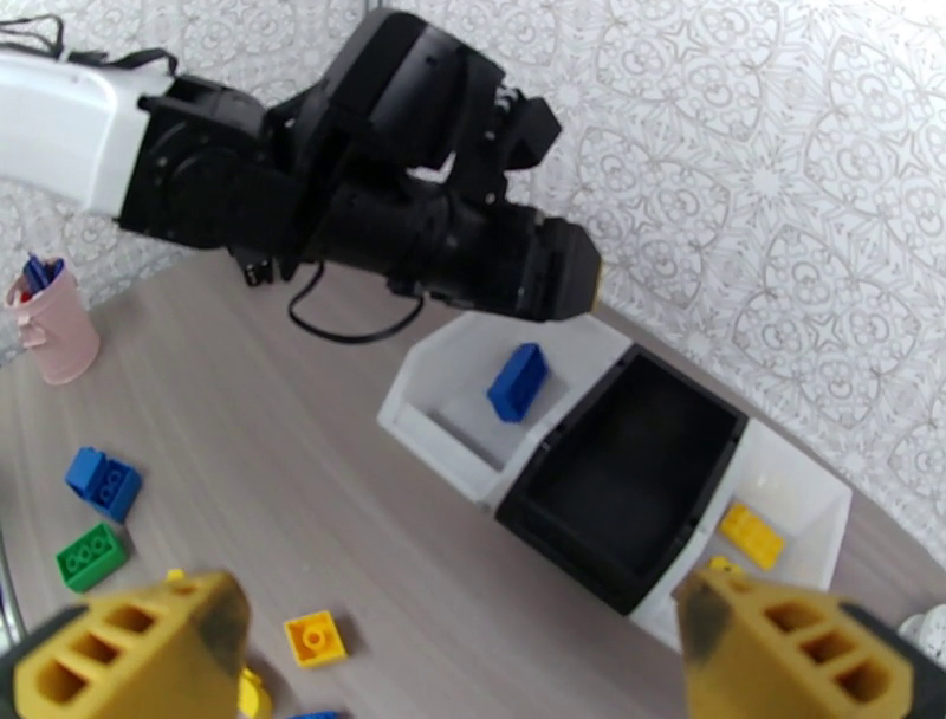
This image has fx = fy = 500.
A vertical partition drawn in the image halfway between the blue brick at (x=517, y=386) and the green brick at (x=96, y=552) splits the picture in two. Which part holds the green brick at (x=96, y=552): left or right?
A. right
B. left
B. left
If the green brick at (x=96, y=552) and the yellow lego at (x=317, y=645) swapped places, which one would move rightward in the picture, the yellow lego at (x=317, y=645) or the green brick at (x=96, y=552)?
A. the yellow lego
B. the green brick
B. the green brick
To focus on the yellow lego at (x=317, y=645) instead of the blue brick at (x=517, y=386), should a photographer set the lens farther or nearer?
A. farther
B. nearer
B. nearer
If a horizontal line swept down the image from its top edge, which would it touch first, the green brick at (x=96, y=552) or the blue brick at (x=517, y=386)?
A. the green brick
B. the blue brick
B. the blue brick
If the yellow lego at (x=317, y=645) rolls and bumps the blue brick at (x=517, y=386), does the blue brick at (x=517, y=386) get pushed left or right as the camera sees it?
A. right
B. left
A. right
Suppose both were swapped for identical balls at the same spots. Which ball would appear tinier, the yellow lego at (x=317, y=645) or the blue brick at (x=517, y=386)?
A. the yellow lego
B. the blue brick
B. the blue brick
